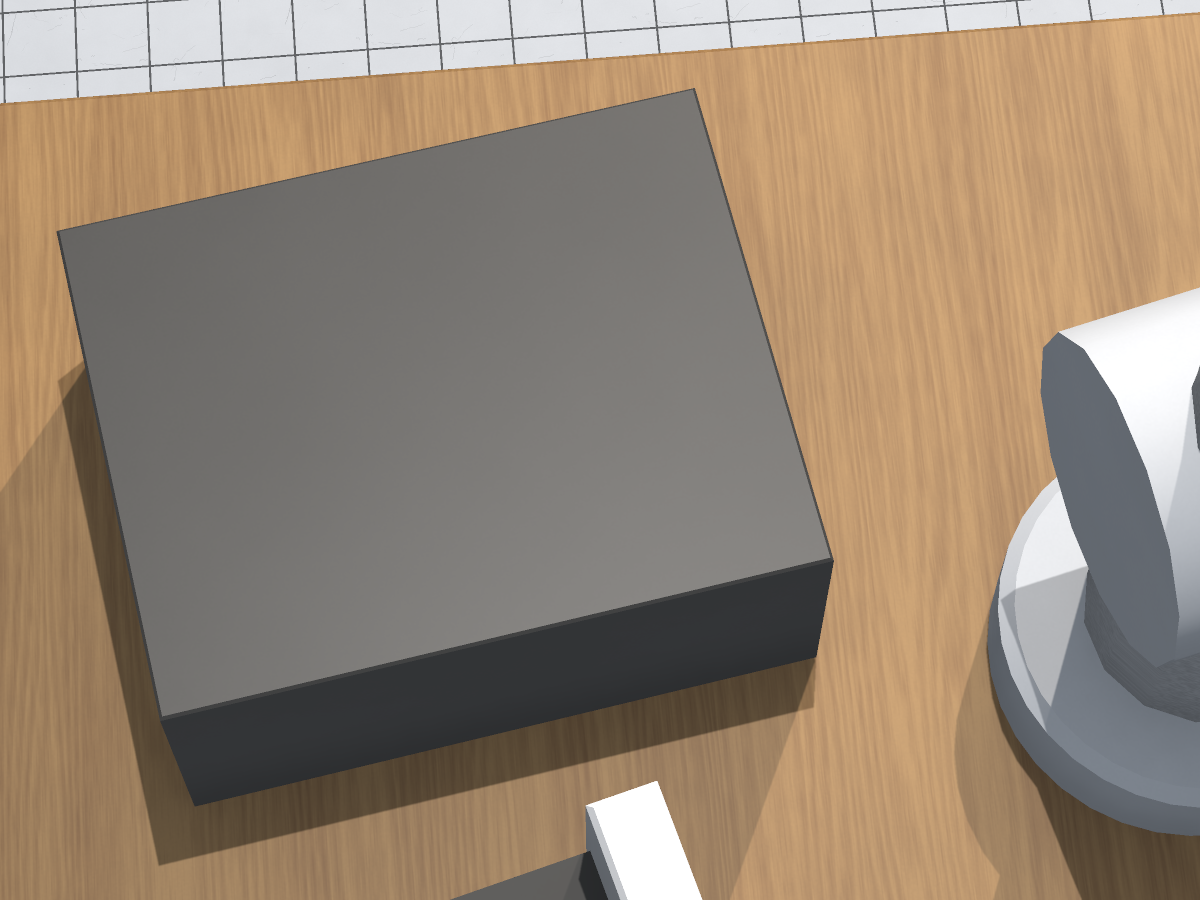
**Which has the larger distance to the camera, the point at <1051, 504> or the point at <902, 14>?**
The point at <902, 14>

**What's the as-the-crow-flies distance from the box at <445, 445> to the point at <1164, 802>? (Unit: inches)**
About 8.3 inches

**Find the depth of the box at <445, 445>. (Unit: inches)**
About 34.6 inches

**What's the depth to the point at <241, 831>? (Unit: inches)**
About 36.4 inches

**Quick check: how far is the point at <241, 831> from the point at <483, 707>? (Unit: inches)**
About 3.0 inches

